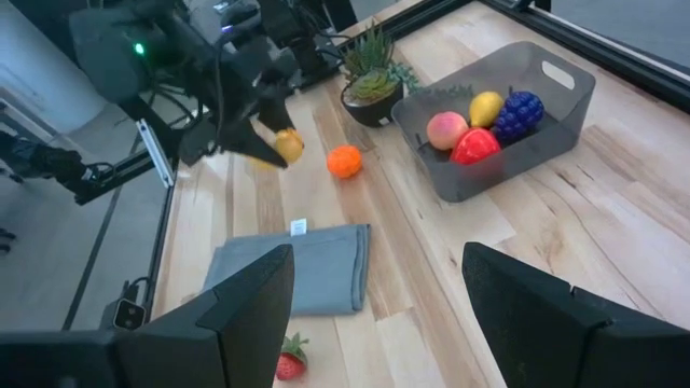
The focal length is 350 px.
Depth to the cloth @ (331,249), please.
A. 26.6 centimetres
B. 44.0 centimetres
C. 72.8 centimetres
B. 44.0 centimetres
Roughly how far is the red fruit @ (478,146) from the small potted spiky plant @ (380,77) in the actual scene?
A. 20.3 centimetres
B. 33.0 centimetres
A. 20.3 centimetres
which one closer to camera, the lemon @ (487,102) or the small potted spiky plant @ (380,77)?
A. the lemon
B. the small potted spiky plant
A. the lemon
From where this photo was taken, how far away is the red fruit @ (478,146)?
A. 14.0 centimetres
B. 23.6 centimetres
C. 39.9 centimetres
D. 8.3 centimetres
C. 39.9 centimetres
